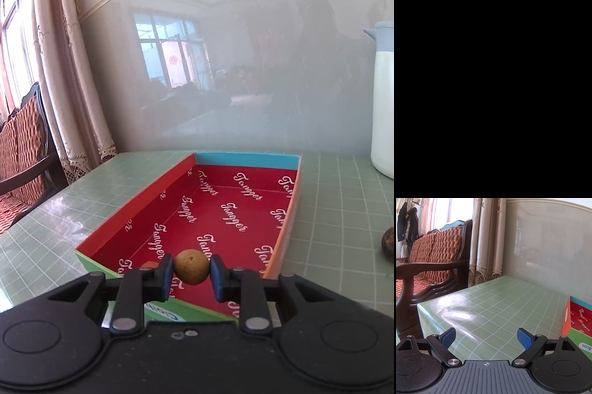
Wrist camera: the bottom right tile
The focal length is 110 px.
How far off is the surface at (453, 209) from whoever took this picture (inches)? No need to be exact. roughly 39 in
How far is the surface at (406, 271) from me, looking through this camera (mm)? roughly 422 mm
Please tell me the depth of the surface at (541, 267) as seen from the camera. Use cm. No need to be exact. roughly 60 cm
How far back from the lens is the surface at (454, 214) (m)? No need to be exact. roughly 0.99 m
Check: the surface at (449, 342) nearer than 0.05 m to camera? no
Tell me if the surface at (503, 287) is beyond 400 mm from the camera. yes
